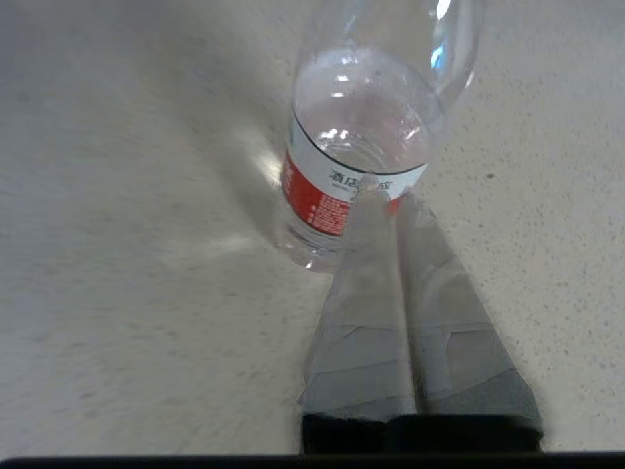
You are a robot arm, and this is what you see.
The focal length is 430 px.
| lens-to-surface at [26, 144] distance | 25.8 cm. |
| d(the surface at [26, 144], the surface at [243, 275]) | 14.4 cm. |
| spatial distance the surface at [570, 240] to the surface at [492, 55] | 16.3 cm. |
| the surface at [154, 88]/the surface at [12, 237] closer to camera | The surface at [12, 237]. |
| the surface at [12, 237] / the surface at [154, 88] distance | 11.7 cm. |
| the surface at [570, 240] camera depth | 28.0 cm. |
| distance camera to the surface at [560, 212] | 28.8 cm. |
